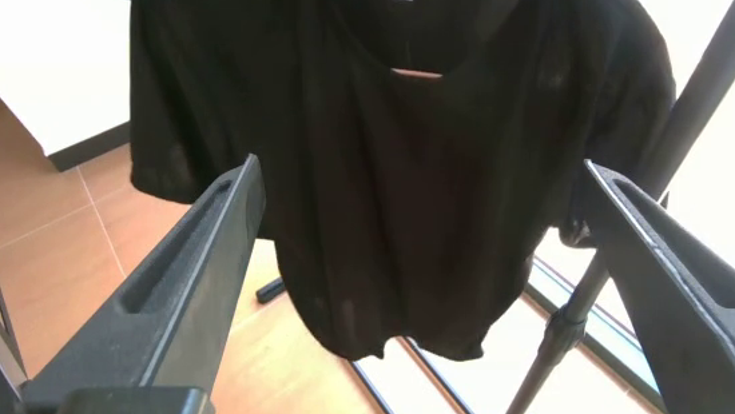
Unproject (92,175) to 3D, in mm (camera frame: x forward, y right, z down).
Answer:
(1856, -1158, -132)

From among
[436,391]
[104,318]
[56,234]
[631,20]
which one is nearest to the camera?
[104,318]

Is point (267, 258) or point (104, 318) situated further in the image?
point (267, 258)

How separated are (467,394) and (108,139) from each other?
5.902ft

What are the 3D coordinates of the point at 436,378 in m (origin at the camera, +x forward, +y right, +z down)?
(1.161, 0.186, 0.465)

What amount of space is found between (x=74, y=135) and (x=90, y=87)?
0.751 ft

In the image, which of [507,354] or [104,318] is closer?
[104,318]

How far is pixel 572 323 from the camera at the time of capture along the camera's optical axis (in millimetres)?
381

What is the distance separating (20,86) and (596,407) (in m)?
2.24

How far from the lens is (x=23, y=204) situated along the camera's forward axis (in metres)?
1.79

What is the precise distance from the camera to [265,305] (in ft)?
4.54

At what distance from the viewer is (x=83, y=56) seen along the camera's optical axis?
1.73 meters

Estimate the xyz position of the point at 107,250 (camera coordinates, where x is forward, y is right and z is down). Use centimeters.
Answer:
(159.0, -93.6, 15.7)

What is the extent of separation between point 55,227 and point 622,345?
1.99 metres

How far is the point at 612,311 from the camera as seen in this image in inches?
47.28

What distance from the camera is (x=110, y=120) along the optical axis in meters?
1.93

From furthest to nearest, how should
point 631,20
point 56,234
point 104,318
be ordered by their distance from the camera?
point 56,234 > point 631,20 > point 104,318

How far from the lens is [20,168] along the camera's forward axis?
1931mm

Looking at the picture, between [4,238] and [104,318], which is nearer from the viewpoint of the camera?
[104,318]

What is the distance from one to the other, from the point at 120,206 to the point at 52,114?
491 millimetres

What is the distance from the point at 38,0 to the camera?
60.54 inches

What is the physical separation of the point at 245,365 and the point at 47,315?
720 millimetres

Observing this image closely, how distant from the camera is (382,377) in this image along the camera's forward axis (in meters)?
1.20
